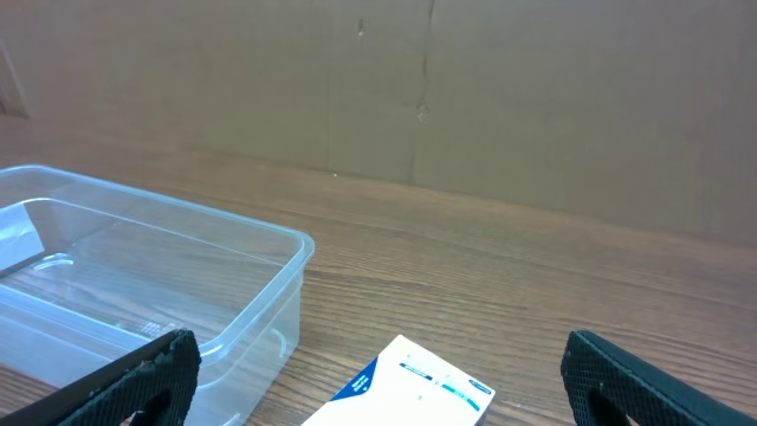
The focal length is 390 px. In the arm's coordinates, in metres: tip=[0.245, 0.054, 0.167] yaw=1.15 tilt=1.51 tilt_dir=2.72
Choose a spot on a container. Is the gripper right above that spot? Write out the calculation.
Container: at (133, 264)
Going straight down, the gripper lands: below the image
Error right in the image ≈ -0.232 m
Error up in the image ≈ 0.242 m
Image right, in the arm's axes = (cos(yaw), sin(yaw)) = (cos(1.15), sin(1.15)) = (0.408, 0.913)
Image up, in the arm's axes = (-sin(yaw), cos(yaw)) = (-0.913, 0.408)
Move = error right * image right + error up * image up = -0.232 * (0.408, 0.913) + 0.242 * (-0.913, 0.408) = (-0.316, -0.113) m
New position = tip + move = (0.245, 0.054) + (-0.316, -0.113) = (-0.071, -0.059) m
Length of the move = sqrt((-0.316)^2 + (-0.113)^2) = 0.336 m
Lined up (within 0.02 m)? 0.336 >= 0.02, so no
